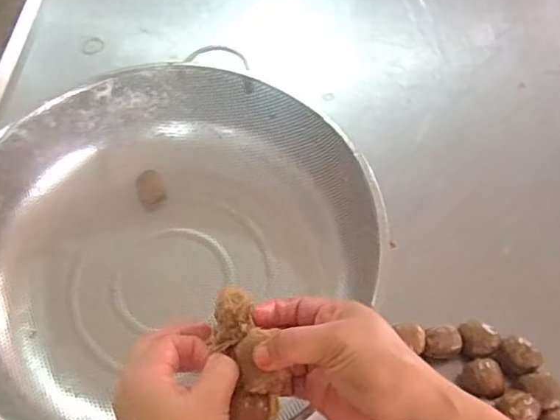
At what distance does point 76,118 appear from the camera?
1.985 ft

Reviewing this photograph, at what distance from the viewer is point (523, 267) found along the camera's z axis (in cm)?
64.3

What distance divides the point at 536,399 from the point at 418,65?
437 mm

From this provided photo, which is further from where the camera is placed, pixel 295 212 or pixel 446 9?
pixel 446 9

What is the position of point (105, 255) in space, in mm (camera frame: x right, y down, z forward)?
(-189, 49, 588)

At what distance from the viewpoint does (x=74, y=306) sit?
0.552 metres

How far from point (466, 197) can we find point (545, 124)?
138 millimetres

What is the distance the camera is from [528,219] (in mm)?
653

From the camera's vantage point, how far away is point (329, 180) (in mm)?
556

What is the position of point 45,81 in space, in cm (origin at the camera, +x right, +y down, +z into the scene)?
(-31.3, -17.2, 72.9)

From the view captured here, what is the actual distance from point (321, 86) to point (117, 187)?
29.2 cm

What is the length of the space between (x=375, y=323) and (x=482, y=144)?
1.379ft

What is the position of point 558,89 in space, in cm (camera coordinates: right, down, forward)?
(33.4, -14.4, 72.8)

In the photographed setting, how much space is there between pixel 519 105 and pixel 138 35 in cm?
50.4

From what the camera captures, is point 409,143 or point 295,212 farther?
point 409,143

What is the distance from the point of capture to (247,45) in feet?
2.524

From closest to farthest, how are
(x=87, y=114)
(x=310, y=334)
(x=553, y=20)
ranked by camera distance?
(x=310, y=334), (x=87, y=114), (x=553, y=20)

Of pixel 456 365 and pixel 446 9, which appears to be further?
pixel 446 9

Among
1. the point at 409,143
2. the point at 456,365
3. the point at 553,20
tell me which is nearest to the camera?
the point at 456,365

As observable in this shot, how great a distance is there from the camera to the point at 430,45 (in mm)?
784

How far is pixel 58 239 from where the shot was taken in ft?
1.918

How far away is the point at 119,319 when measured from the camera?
1.813ft

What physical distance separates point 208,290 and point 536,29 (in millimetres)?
558
